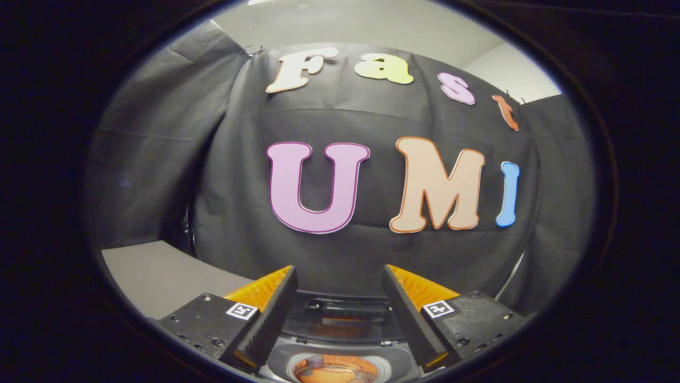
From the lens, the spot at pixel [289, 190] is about 497 mm away.
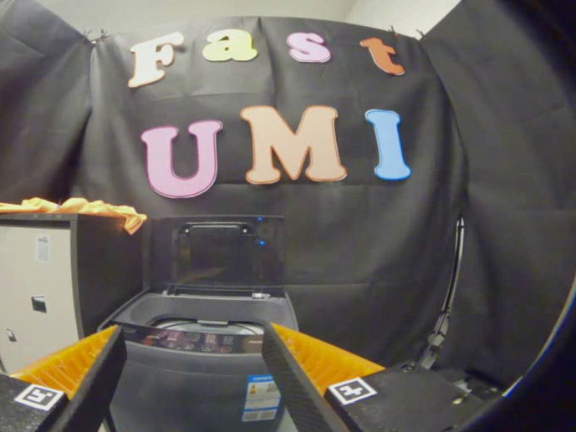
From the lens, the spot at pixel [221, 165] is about 871 mm away.
